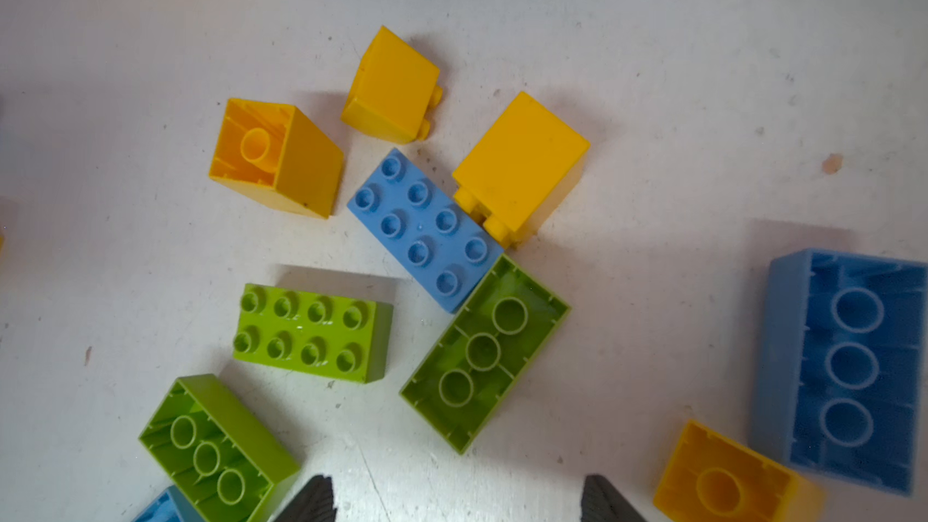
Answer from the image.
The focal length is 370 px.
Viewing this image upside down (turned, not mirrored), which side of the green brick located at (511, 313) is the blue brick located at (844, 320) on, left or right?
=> left
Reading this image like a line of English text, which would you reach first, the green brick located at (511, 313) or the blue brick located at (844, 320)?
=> the green brick
